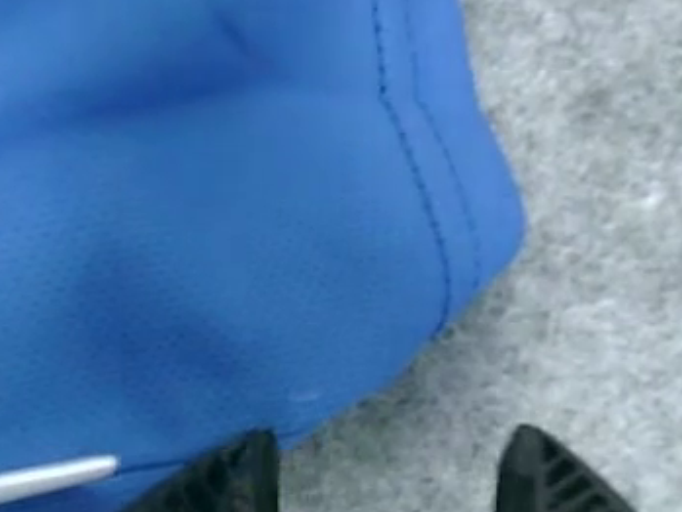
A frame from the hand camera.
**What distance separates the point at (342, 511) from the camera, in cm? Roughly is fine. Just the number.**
15

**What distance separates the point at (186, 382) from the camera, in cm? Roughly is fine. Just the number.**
13

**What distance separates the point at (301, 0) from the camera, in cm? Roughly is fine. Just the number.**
13

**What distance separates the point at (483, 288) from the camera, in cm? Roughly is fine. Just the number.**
15

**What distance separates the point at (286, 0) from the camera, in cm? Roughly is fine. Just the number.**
13

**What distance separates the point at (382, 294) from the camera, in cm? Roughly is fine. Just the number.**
13

